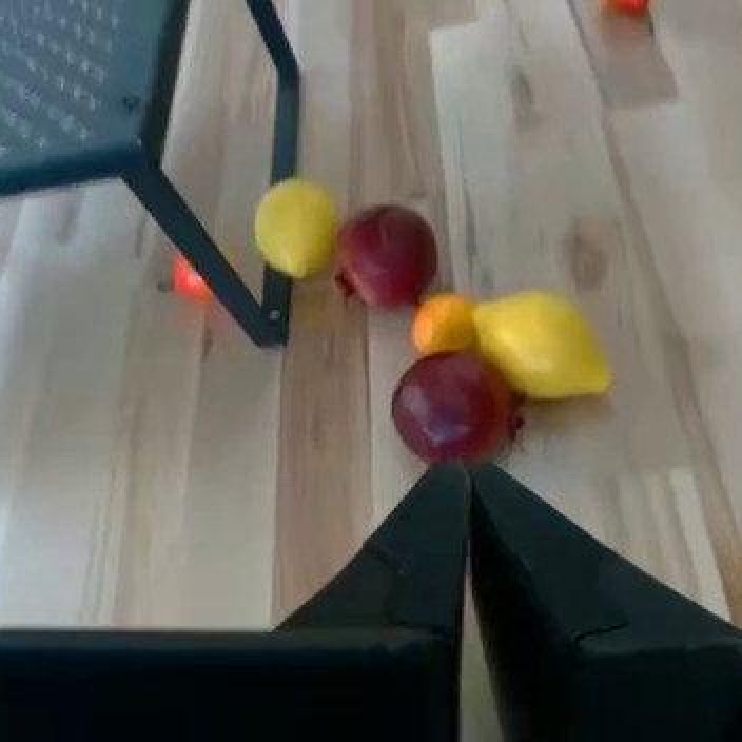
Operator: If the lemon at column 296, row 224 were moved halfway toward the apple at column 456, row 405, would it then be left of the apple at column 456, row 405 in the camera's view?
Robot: Yes.
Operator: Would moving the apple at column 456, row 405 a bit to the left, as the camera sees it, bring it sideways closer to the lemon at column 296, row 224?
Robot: Yes.
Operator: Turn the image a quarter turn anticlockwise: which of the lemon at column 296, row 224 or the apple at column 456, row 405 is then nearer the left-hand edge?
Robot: The lemon.
